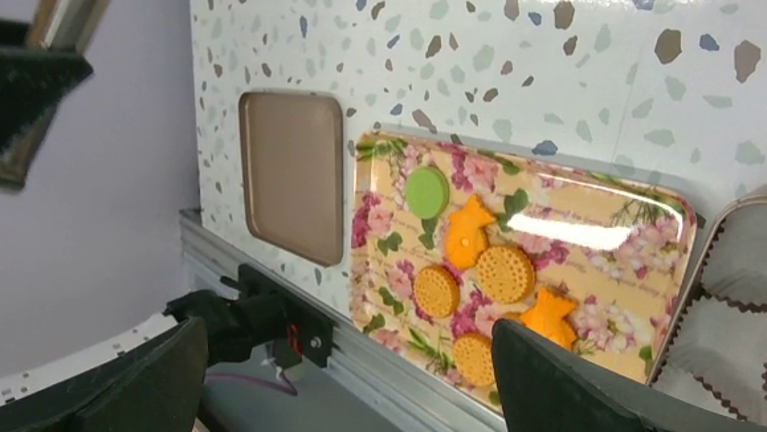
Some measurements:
(1) Does the end effector have to travel left to line up with the floral tray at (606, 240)?
Solution: No
(2) In which direction and by how much should the end effector translate sideways to align with the orange fish-shaped cookie at (465, 243) in metres?
Solution: Right 0.092 metres
(3) Forward distance along the gripper's pointing direction, fingertips to the floral tray in metres?
Solution: Approximately 0.158 metres
